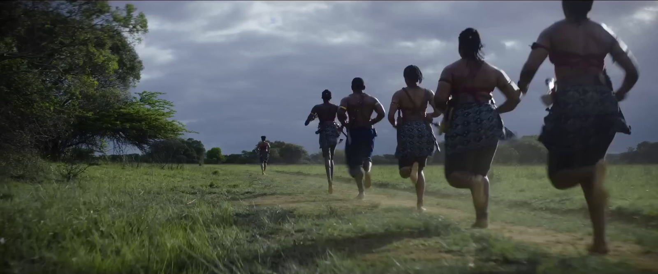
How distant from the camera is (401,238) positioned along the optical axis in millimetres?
4055

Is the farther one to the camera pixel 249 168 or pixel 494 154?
pixel 249 168

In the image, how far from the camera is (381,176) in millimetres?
16234

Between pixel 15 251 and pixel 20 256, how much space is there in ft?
0.17

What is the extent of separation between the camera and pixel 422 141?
637 centimetres

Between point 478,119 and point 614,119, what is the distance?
3.78 feet

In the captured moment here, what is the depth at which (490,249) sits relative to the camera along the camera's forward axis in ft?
11.2

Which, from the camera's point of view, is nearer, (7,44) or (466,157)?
(466,157)

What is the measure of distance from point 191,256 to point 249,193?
5.07m

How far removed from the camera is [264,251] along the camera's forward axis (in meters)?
4.15

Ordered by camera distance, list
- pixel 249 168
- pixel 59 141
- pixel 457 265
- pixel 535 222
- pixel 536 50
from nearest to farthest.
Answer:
pixel 457 265, pixel 536 50, pixel 535 222, pixel 59 141, pixel 249 168

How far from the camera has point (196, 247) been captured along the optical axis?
4.43m

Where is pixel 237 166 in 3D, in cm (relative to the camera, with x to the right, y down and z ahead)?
(-810, 258, 4153)

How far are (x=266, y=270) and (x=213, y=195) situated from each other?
5.24m

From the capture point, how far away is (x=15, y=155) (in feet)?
27.6

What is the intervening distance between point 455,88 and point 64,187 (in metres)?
5.45

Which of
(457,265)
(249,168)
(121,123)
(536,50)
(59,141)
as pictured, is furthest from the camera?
(249,168)

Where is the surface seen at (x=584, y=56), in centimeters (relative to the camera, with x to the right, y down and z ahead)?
(191, -61, 352)

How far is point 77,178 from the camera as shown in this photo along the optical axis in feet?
31.1

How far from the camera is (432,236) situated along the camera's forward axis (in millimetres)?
4062

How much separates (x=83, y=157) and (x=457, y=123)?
12261mm

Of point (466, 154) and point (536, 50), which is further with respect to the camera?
point (466, 154)

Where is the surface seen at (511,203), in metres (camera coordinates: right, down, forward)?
(3.25, 1.20, 8.37)
